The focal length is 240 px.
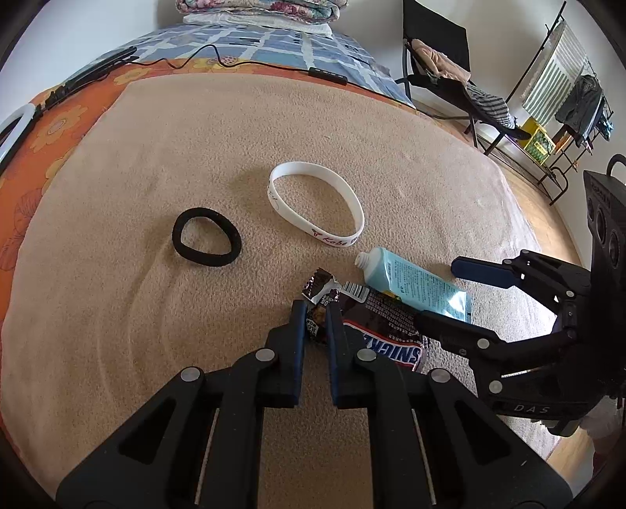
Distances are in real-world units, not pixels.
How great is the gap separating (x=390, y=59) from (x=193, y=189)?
5.506 feet

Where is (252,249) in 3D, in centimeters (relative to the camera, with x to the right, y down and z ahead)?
(-3.5, 0.2, 13.3)

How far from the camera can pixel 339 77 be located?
0.33m

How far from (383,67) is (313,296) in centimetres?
75.0

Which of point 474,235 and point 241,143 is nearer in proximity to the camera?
point 241,143

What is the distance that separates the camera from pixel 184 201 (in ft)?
0.44

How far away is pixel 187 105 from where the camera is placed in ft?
0.61

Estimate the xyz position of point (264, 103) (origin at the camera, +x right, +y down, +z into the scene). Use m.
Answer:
(-0.051, -0.147, 0.214)

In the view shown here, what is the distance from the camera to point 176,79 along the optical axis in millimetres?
207

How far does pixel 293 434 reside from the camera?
0.09m

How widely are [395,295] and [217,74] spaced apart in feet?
1.00

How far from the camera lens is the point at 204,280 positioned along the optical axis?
0.12 metres

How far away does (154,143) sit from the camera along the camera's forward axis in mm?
152

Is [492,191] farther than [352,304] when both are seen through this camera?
Yes

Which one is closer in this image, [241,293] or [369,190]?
[241,293]

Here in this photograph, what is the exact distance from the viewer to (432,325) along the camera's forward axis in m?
0.12

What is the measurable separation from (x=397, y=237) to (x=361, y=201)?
0.126 ft
